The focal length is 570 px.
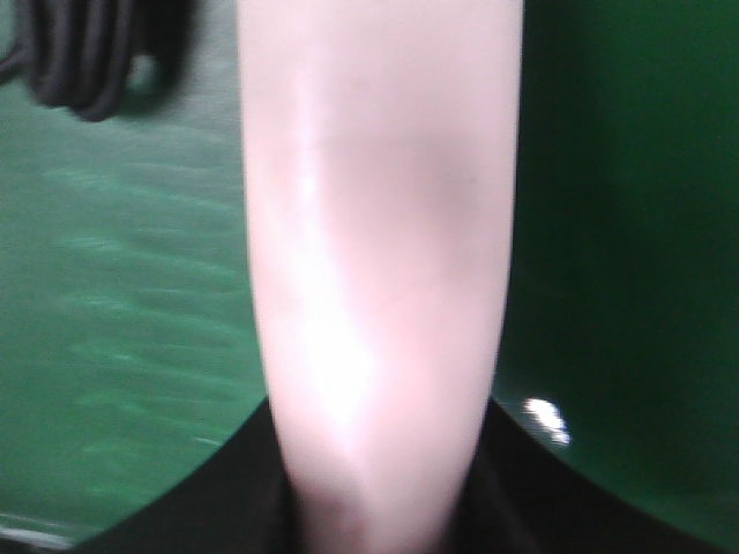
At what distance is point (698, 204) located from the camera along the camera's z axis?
0.524ft

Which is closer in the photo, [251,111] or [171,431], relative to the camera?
[251,111]

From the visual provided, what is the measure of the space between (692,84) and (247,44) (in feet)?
0.409

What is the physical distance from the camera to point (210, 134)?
162 mm

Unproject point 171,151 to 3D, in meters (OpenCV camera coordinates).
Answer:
(-0.057, -0.030, 0.165)

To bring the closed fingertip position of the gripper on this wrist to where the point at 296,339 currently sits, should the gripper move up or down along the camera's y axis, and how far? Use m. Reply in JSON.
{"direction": "up", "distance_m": 0.018}

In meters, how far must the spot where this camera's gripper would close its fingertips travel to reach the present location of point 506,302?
0.062

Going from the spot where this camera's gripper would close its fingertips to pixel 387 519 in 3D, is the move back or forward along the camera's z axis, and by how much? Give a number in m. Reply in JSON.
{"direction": "back", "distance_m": 0.037}

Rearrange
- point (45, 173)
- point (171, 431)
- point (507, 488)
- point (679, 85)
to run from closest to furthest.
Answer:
point (507, 488) → point (679, 85) → point (45, 173) → point (171, 431)

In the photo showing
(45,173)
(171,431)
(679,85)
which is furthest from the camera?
(171,431)

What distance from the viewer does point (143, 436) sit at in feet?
0.661

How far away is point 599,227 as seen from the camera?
0.164m

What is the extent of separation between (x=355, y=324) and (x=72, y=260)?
0.138 meters

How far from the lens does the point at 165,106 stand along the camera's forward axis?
0.161 m

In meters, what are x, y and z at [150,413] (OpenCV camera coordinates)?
(-0.075, 0.054, 0.198)

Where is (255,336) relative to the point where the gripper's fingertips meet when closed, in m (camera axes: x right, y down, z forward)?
(-0.036, -0.004, 0.064)

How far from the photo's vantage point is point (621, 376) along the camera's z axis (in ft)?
0.590

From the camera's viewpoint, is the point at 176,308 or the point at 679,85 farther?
the point at 176,308

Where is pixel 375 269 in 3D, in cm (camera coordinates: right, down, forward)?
(0.1, 0.2, 7.6)

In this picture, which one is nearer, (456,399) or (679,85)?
(456,399)

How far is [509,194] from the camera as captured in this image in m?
0.086

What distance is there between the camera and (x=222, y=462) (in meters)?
0.078

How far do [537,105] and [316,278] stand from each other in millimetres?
102

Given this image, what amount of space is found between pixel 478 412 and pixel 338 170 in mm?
43

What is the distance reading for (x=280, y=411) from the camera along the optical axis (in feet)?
0.296

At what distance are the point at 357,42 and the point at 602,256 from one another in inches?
4.79

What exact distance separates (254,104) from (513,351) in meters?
0.129
